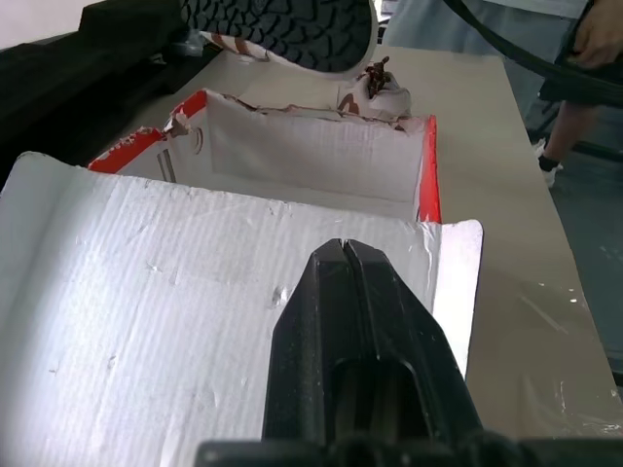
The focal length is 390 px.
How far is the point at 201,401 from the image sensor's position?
11.8 cm

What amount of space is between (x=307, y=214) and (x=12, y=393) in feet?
0.388

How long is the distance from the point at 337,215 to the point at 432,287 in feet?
0.141

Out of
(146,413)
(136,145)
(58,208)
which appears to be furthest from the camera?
(136,145)

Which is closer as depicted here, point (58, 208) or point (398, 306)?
point (398, 306)

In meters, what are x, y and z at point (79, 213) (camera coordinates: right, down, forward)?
(-0.097, -0.010, 0.157)

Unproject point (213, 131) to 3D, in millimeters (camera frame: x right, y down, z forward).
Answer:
(-78, -83, 301)

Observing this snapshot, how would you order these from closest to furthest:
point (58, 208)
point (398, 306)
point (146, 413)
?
1. point (398, 306)
2. point (146, 413)
3. point (58, 208)

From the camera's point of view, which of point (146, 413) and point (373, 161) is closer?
point (146, 413)

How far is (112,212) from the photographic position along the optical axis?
0.156 m

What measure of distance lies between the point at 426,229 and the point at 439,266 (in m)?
0.014

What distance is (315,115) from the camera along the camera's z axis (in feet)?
0.921

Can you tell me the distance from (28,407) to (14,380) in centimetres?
1.1

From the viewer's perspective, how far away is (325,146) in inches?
11.39

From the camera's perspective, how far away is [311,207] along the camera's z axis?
149 millimetres

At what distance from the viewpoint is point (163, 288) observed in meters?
0.138

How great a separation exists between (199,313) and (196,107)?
7.64 inches

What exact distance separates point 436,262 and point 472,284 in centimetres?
1.5

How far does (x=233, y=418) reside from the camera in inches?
4.54

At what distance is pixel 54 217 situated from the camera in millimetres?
158

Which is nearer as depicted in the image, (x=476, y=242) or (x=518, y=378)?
(x=476, y=242)

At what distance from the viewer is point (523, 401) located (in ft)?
0.615

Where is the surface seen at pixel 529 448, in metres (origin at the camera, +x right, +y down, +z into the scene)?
(0.028, 0.028, 0.049)
